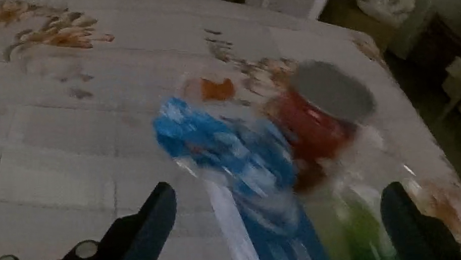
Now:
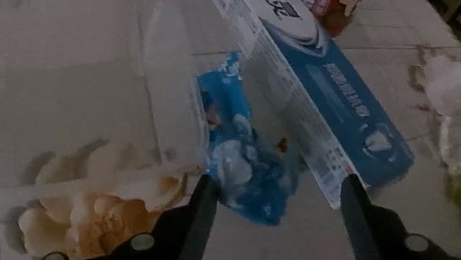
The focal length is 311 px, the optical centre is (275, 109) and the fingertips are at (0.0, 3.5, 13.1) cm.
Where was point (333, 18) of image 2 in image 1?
[309, 176]
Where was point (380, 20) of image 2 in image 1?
[365, 157]
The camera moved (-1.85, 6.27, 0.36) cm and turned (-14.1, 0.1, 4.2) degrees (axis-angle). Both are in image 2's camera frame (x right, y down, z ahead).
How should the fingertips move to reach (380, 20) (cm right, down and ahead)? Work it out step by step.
Match in image 1: (365, 157)
Lens distortion: too large to triangulate
Depth ≈ 31.8 cm
Right of the camera ≈ 11.6 cm
Down from the camera ≈ -9.8 cm
From the fingertips = (right, down, depth) − fingertips = (11.6, -9.8, 31.8) − (0.0, 3.5, 13.1) = (11.6, -13.3, 18.7) cm
If I closed now, would that point be between the fingertips? no
